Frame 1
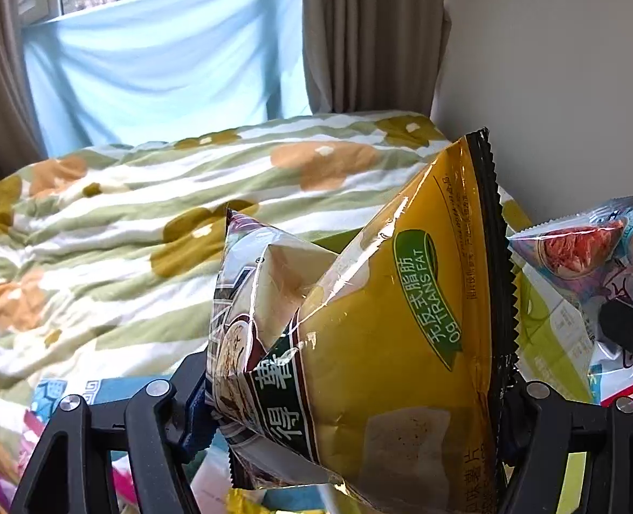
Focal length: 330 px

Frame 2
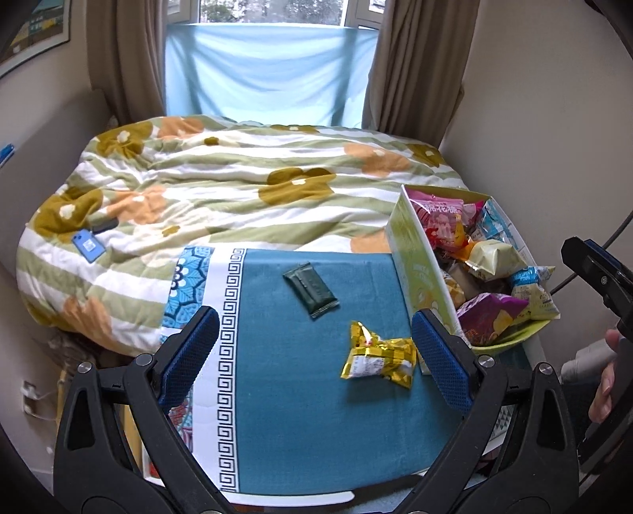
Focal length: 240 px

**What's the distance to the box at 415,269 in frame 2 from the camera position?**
The depth is 35.7 centimeters.

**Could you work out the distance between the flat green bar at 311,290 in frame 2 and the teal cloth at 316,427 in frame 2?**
roughly 21.6 centimeters

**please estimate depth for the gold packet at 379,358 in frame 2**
I'd say 29.0 centimeters.

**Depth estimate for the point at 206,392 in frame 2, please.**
Looks like 26.9 centimeters.

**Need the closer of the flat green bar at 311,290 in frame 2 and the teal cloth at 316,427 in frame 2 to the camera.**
The closer one is the teal cloth.

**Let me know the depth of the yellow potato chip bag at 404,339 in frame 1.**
Somewhere near 7.6 centimeters.

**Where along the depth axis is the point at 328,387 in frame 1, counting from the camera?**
Roughly 7.4 centimeters.

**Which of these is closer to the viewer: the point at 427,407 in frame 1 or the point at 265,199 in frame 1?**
That would be the point at 427,407 in frame 1.

